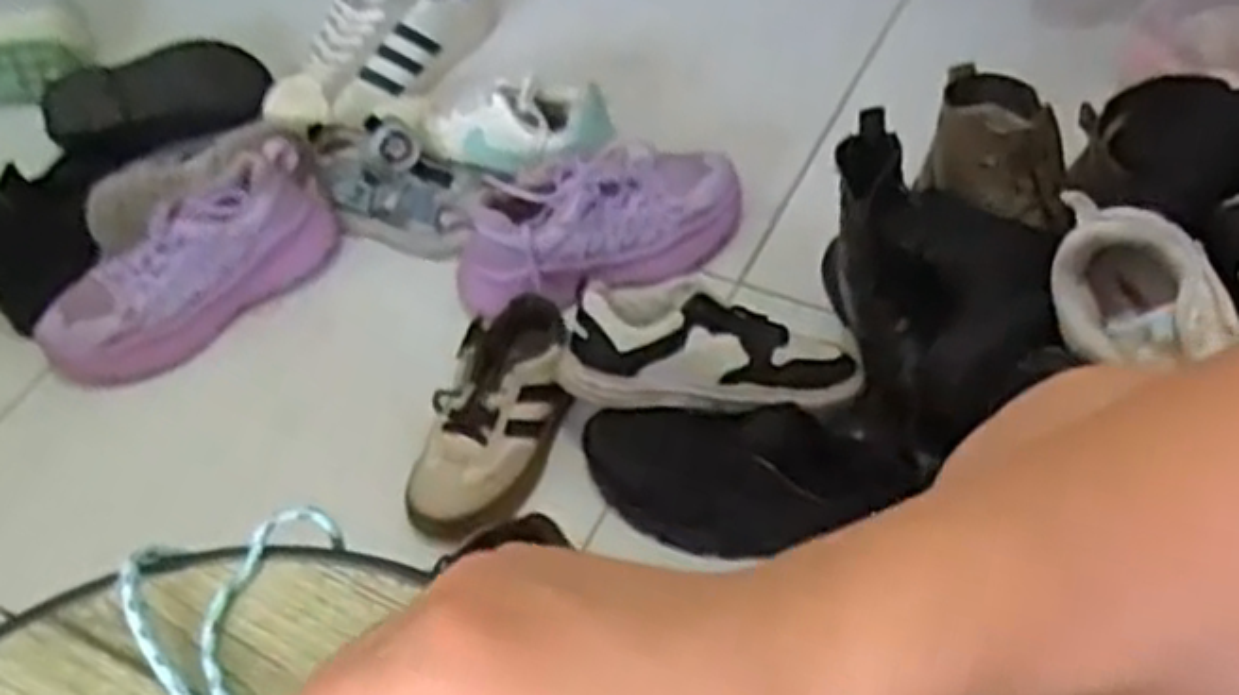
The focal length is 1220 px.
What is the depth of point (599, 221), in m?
0.983
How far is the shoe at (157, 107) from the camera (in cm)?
118.4
